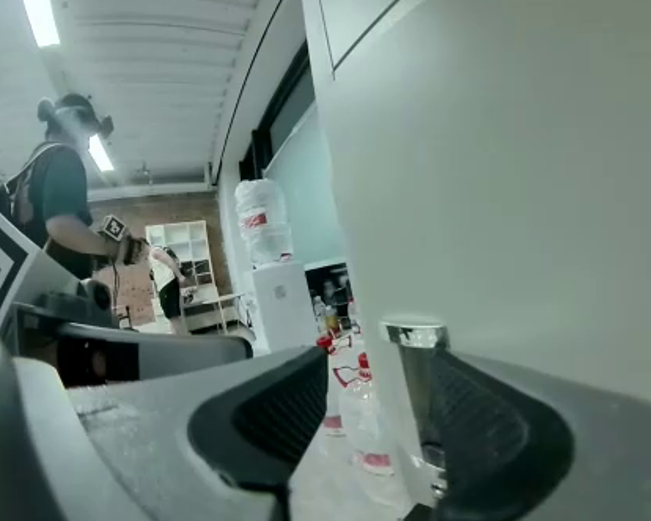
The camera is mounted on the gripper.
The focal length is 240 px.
Input: please estimate depth for the door located at <581, 140>
[centimeters] Use a full sentence.
Output: The door located at <581, 140> appears at a camera distance of 4.3 cm.
Input: Looking at this photo, what's the depth of the surface at <404, 262>? [centimeters] Use a full sentence.
Output: The surface at <404, 262> is at a depth of 12.6 cm.
Input: From the surface at <497, 129>, how far is the door located at <581, 140>? [centimeters] Use a full sentence.
Output: The distance from the surface at <497, 129> to the door located at <581, 140> is 3.2 cm.
Input: So how far away from us is the surface at <568, 304> in this picture? [centimeters] Use a full sentence.
Output: The camera is separated from the surface at <568, 304> by 5.8 cm.
